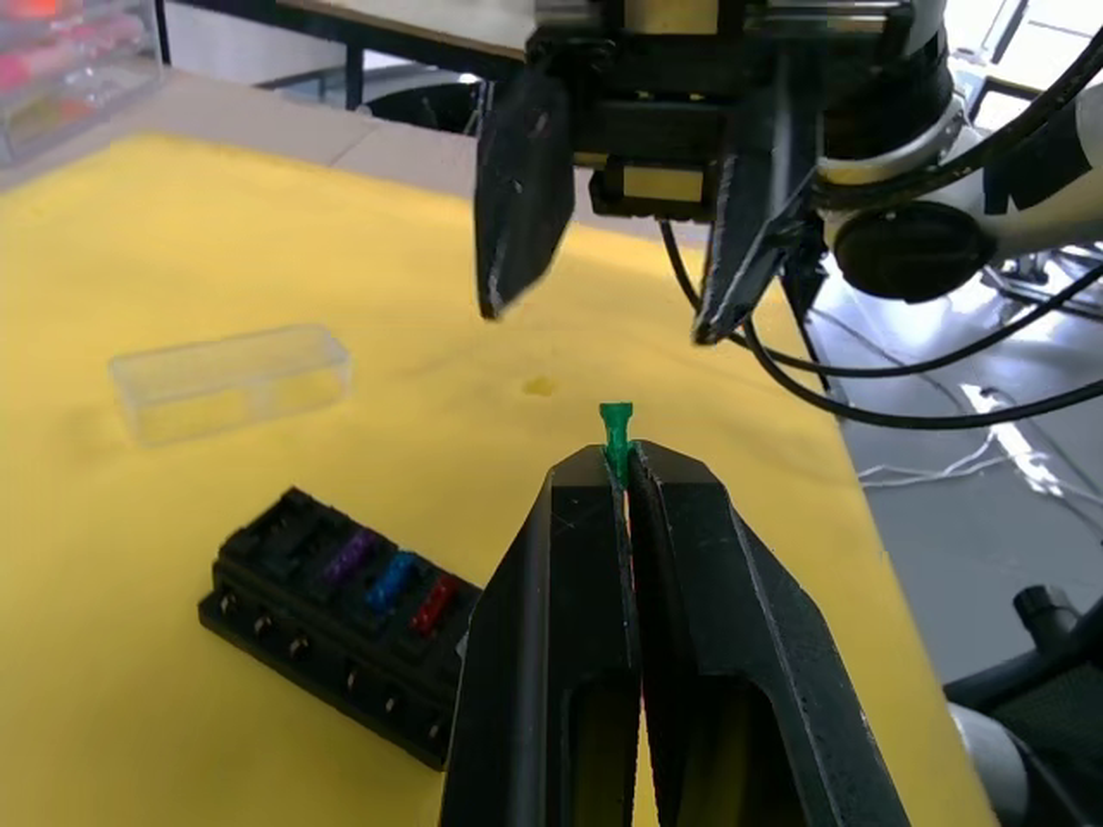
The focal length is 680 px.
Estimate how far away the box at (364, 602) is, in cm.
18.9
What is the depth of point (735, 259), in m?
0.118
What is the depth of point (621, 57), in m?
0.151
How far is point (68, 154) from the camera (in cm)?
49.0
